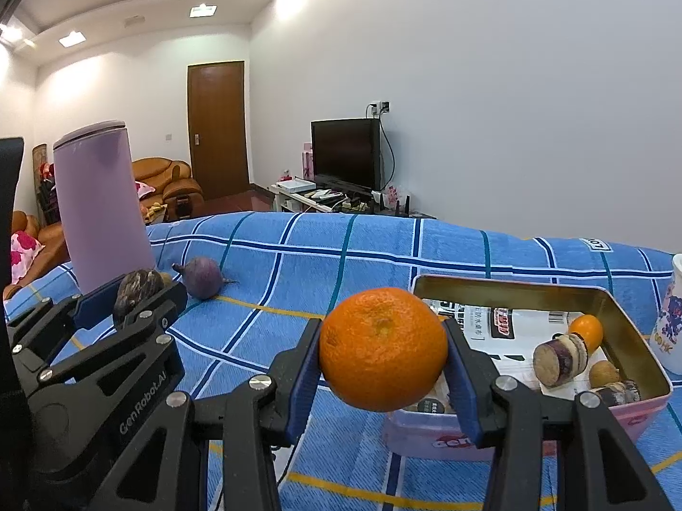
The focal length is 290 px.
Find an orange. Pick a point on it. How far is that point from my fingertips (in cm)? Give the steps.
Where the fingertips would meet: at (381, 331), depth ~ 12.9 cm
Orange: at (383, 346), depth ~ 8.8 cm
Ahead = object depth - fingertip depth = 8.8 - 12.9 = -4.1 cm
Right of the fingertips ~ 0.0 cm
Down from the fingertips ~ -0.6 cm
Total distance = sqrt(ahead**2 + right**2 + down**2) = sqrt((-4.1)**2 + 0.0**2 + (-0.6)**2) = 4.1 cm
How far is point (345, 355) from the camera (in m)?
0.09
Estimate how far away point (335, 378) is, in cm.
9.0
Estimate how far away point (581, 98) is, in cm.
84.7
